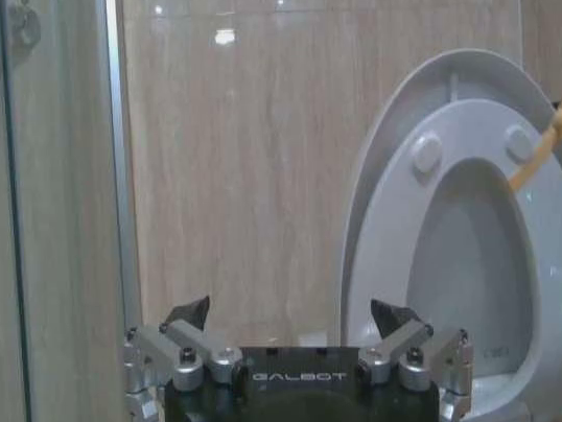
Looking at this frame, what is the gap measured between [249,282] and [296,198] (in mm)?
204

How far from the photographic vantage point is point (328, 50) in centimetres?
88.4

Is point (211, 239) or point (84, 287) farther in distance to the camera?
point (211, 239)

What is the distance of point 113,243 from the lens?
792 mm

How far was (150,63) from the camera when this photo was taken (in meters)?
0.84

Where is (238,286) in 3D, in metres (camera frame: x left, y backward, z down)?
(0.111, -0.872, 0.146)

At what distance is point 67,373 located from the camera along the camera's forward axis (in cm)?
58.0

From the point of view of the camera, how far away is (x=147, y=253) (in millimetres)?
857

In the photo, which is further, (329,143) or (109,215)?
(329,143)

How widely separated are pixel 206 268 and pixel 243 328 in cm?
15.0

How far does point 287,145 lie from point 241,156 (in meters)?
0.12

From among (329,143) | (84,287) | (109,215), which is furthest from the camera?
(329,143)

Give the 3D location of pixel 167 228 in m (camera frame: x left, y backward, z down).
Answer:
(0.292, -0.861, 0.032)

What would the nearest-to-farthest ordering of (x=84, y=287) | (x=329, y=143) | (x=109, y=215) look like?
(x=84, y=287) → (x=109, y=215) → (x=329, y=143)

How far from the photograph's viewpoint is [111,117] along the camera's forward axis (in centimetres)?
78.4

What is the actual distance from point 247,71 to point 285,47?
0.11 m

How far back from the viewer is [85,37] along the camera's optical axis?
70.8 cm

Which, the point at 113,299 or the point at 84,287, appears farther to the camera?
the point at 113,299

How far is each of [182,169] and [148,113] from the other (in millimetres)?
135

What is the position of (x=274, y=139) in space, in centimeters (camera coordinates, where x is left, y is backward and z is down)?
(2.0, -88.1, -14.1)

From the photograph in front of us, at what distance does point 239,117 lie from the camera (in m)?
0.87

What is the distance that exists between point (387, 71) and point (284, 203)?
38.7 centimetres

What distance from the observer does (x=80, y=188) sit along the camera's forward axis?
0.68 m
